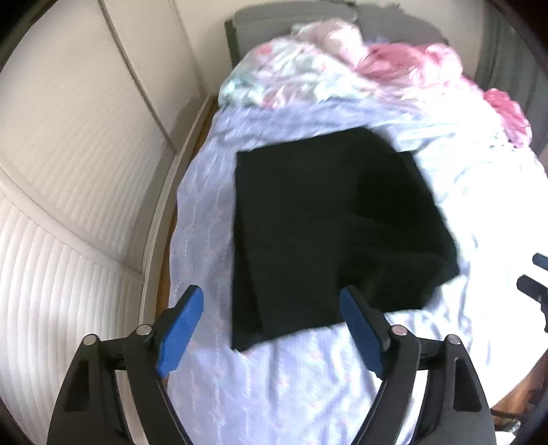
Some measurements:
Point (195, 359) has a depth from the camera of three hundred six millimetres.
Measured from the camera, point (359, 331) is eighty-one millimetres away.
The distance from the camera to point (210, 398) comes out to two hundred seventy-two millimetres.
The z-distance from the camera to point (166, 186) is one thousand one hundred sixty-five millimetres.
The depth of point (306, 58) is six hundred one millimetres.
